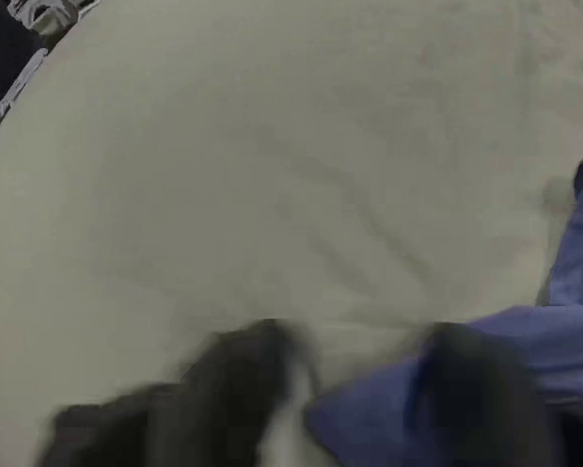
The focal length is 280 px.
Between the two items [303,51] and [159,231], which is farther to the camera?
[303,51]

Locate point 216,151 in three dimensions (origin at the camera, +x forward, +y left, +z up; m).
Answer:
(0.157, 0.044, 0.045)

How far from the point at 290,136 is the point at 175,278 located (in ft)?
0.308

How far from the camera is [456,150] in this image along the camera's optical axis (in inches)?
4.69

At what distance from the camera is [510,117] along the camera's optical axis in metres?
0.117

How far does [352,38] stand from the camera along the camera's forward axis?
0.557 ft

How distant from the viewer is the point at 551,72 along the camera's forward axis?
11.9 cm

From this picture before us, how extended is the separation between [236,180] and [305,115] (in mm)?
53

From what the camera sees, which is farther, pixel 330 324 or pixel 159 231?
pixel 159 231

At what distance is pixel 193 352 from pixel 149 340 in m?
0.028

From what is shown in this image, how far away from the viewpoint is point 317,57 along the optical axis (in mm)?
169

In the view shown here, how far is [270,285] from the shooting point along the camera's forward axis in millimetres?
121

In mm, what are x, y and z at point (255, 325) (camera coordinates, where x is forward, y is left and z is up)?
(116, 16, -38)

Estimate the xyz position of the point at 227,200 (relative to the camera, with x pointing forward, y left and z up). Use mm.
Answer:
(142, 33, 16)

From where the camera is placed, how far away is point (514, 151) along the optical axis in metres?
0.110

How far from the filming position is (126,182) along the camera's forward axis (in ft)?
0.560

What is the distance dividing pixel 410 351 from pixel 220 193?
11.5cm

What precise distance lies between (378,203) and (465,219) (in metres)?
0.040

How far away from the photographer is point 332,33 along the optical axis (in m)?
0.178

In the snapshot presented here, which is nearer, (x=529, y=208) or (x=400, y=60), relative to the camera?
(x=529, y=208)

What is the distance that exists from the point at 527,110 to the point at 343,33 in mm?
143

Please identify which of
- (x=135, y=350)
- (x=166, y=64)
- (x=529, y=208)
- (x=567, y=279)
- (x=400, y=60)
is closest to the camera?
(x=567, y=279)

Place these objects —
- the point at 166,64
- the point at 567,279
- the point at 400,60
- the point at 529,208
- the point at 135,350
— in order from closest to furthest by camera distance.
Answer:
the point at 567,279, the point at 529,208, the point at 135,350, the point at 400,60, the point at 166,64
